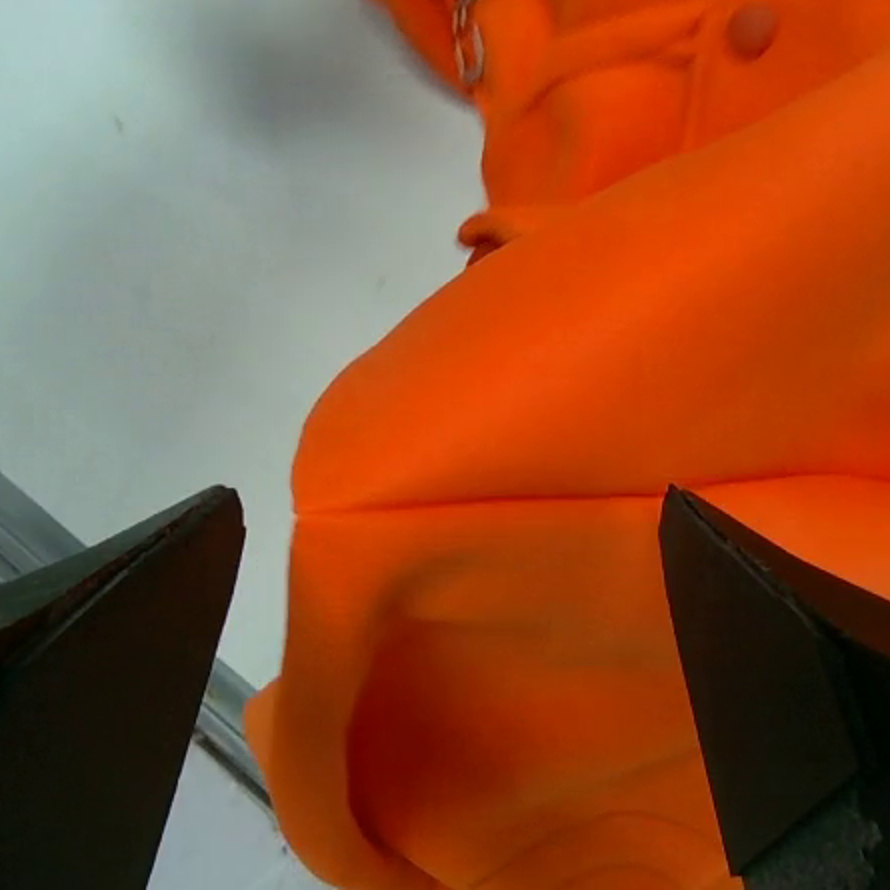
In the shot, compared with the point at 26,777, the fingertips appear higher.
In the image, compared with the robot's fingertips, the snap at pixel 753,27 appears higher.
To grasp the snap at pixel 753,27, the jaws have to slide right.
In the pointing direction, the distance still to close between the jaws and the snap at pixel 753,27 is 0.178 meters.
